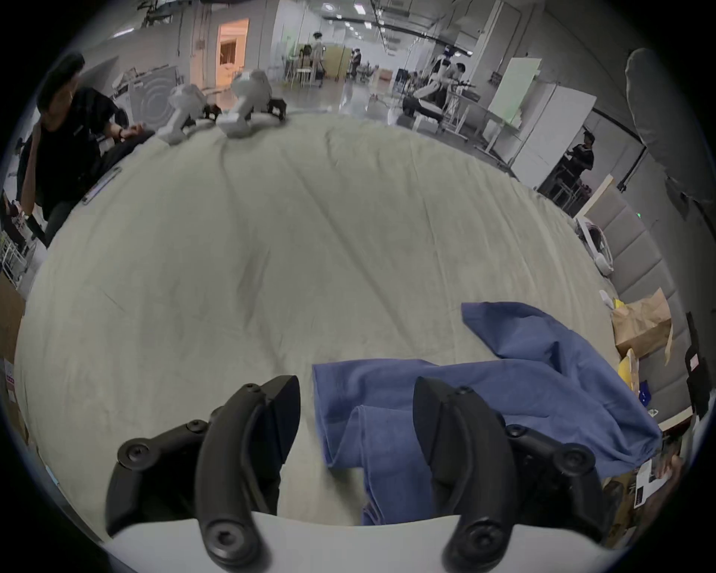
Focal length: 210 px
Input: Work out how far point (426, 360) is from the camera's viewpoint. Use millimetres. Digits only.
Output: 191
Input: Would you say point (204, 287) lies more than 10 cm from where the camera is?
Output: yes
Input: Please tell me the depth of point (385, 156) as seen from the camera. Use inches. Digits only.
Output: 16.3
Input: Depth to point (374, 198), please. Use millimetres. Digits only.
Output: 310
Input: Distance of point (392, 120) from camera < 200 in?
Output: yes
